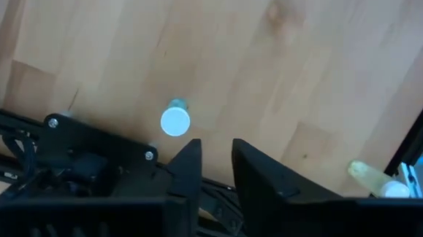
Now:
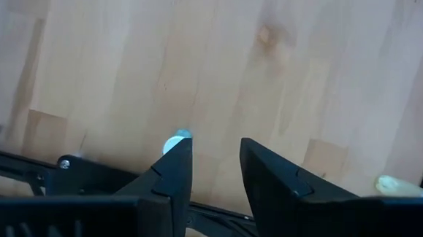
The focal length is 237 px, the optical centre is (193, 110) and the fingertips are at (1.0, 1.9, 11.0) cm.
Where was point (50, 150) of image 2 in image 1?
[36, 106]
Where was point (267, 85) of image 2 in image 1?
[268, 64]
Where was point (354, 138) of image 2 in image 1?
[339, 125]
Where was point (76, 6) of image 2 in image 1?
out of view
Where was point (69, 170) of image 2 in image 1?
[58, 129]
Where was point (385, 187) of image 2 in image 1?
[355, 171]
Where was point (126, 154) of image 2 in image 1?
[118, 119]
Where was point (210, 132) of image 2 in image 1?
[206, 105]
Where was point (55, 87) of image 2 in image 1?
[42, 40]
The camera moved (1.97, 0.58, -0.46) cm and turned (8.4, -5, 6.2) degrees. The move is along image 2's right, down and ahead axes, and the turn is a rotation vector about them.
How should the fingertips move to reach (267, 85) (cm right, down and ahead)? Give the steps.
Match in image 1: (268, 64)
Lens distortion: small
With the camera's turn undone = (268, 64) rotated by (-8.4, 5, -6.2) degrees = (286, 89)
Parallax in x = 286 - 267 = 19 px
Pixels from centre = 286 - 193 = 93 px
Depth = (focal length · move right - pixels from centre · move ahead) / parallax = (237 · 1.97 - 93 · (-0.46)) / 19 = (466.89 - (-42.78)) / 19 = 509.67 / 19 = 26.8 cm
Right of the camera = (x - centre x) · depth / focal length = (267 - 193) · 26.8 / 237 = 8.4 cm
Down from the camera = (y - centre y) · depth / focal length = (85 - 110) · 26.8 / 237 = -2.8 cm
Offset = (right, down, depth) - fingertips = (8.4, -2.8, 26.8) - (1.0, 1.9, 11.0) = (7.4, -4.7, 15.8) cm
If I closed now, would that point be between the fingertips? no
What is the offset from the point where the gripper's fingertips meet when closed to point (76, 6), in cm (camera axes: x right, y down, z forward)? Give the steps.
Match in image 1: out of view, so can't triangulate
Depth ≈ 27.0 cm
Right of the camera ≈ -13.5 cm
Down from the camera ≈ -12.0 cm
Offset = (right, down, depth) - fingertips = (-13.5, -12.0, 27.0) - (1.0, 1.9, 11.0) = (-14.5, -13.9, 16.0) cm
If I closed now, would that point be between the fingertips? no
